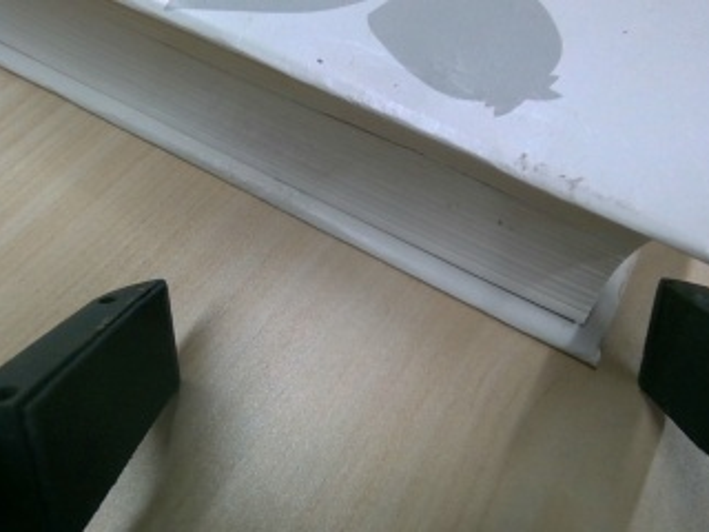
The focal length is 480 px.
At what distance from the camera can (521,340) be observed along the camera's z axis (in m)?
0.102

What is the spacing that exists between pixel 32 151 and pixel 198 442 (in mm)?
88

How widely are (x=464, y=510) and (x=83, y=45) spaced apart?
13.6 centimetres

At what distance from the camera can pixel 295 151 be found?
0.107 meters

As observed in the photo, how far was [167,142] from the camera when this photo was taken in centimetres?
12.4

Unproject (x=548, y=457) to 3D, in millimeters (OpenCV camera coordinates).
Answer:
(37, 37, 91)

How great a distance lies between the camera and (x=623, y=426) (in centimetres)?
9.4

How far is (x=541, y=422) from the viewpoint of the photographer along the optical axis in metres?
0.094

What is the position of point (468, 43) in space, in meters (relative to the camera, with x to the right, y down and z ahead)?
(0.021, -0.040, 0.086)

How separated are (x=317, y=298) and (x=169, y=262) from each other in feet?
0.115

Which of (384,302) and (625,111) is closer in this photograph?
(625,111)

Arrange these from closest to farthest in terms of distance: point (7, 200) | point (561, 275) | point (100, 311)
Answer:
point (100, 311)
point (561, 275)
point (7, 200)

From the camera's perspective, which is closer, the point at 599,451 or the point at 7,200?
the point at 599,451

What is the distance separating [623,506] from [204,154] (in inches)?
4.68

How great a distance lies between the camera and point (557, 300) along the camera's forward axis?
99mm

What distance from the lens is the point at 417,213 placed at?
101mm

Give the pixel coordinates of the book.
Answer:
(512, 142)

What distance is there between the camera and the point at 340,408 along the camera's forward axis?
0.095 m
